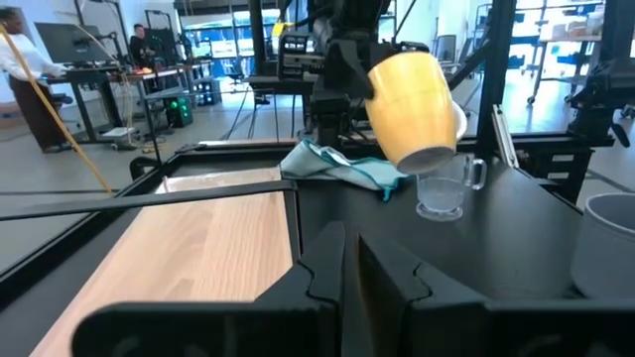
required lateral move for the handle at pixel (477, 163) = right
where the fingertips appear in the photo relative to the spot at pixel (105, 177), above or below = below
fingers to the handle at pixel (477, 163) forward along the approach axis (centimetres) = 33.0
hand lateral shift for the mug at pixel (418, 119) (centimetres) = right 8.1
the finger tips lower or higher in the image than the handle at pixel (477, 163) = lower
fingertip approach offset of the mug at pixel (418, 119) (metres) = 0.205
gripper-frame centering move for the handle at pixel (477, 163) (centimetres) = right 20.7; down 7.2
